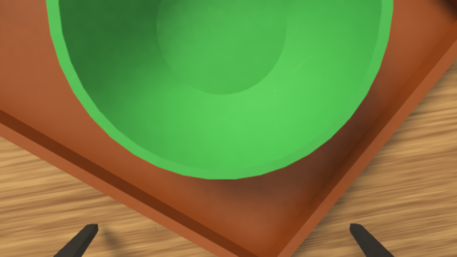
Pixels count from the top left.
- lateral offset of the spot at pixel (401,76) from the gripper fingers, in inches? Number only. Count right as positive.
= 2.7
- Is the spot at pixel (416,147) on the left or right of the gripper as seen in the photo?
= right
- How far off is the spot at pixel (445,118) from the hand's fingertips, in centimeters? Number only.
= 10.3
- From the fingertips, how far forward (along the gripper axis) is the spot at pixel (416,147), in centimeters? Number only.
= 0.9
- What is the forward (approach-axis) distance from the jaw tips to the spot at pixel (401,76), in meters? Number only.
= 0.006
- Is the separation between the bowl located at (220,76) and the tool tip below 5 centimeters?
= no
